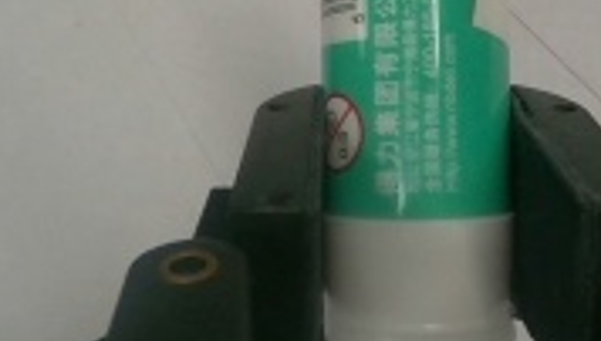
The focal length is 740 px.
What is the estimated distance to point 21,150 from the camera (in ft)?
0.726

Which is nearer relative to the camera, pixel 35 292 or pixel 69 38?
pixel 35 292

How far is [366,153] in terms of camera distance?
0.087 m

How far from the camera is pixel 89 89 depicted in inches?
8.84

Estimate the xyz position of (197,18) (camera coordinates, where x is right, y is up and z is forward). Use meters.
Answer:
(-0.031, 0.047, 0.226)

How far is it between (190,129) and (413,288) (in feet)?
0.442

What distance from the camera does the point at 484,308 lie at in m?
0.086

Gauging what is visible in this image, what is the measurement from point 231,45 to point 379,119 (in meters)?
0.140

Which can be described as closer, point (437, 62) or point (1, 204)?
point (437, 62)

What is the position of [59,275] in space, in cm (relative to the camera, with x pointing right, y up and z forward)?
(-6.3, -2.7, 20.2)

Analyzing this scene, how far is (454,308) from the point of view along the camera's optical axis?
0.085 meters

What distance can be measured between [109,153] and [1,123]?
0.039m

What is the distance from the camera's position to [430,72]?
0.273 ft

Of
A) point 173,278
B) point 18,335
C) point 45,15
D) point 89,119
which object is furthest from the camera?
point 45,15

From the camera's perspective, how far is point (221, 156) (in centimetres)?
20.4

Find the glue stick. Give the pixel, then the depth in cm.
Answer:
[413,25], 8.3 cm

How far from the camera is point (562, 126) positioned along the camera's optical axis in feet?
0.281
